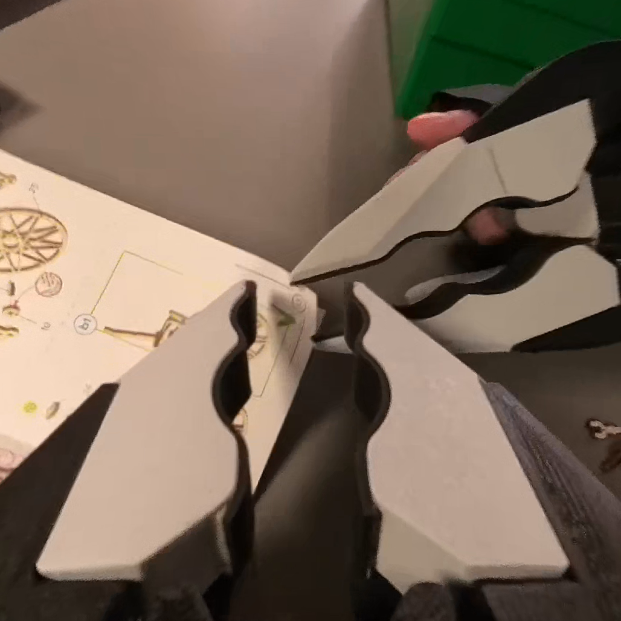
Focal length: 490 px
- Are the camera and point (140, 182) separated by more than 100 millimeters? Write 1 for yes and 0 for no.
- 1
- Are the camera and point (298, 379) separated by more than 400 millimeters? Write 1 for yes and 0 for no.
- 0
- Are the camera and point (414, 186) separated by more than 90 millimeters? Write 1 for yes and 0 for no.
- 1
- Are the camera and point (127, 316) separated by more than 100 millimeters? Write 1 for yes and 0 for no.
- 1
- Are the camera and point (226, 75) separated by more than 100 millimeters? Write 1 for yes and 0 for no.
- 1
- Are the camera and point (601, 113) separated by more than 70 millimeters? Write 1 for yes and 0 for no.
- 1
